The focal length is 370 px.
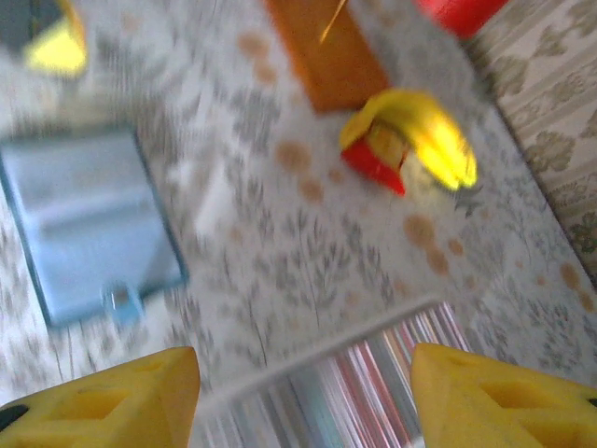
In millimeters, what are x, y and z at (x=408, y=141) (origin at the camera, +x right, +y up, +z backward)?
(130, 100, -444)

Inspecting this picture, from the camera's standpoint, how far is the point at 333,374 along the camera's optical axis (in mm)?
270

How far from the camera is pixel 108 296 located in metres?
0.25

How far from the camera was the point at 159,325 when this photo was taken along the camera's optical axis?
0.29 meters

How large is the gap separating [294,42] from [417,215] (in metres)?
0.25

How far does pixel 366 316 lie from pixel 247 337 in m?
0.12

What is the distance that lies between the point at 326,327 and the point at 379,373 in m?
0.07

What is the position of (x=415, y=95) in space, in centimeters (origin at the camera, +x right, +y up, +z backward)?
(12.8, 14.3, -40.4)

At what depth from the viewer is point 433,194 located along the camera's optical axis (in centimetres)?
45.8

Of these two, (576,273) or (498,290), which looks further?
(576,273)

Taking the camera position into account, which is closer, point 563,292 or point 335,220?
point 335,220

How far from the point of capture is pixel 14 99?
11.81 inches

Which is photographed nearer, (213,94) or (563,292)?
(213,94)

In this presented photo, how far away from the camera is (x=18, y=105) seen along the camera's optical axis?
300mm

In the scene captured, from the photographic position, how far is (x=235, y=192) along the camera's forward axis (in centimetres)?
35.1

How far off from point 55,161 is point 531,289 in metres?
0.55

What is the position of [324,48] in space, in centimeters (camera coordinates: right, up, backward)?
(2.8, 21.6, -44.7)

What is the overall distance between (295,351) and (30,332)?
20.1 cm

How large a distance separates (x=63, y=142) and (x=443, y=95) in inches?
19.24

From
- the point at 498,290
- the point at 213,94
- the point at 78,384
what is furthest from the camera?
the point at 498,290

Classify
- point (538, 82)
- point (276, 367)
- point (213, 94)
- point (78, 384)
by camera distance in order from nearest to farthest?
point (78, 384), point (276, 367), point (213, 94), point (538, 82)

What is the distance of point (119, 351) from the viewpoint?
27.0cm

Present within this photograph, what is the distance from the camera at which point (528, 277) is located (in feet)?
1.56
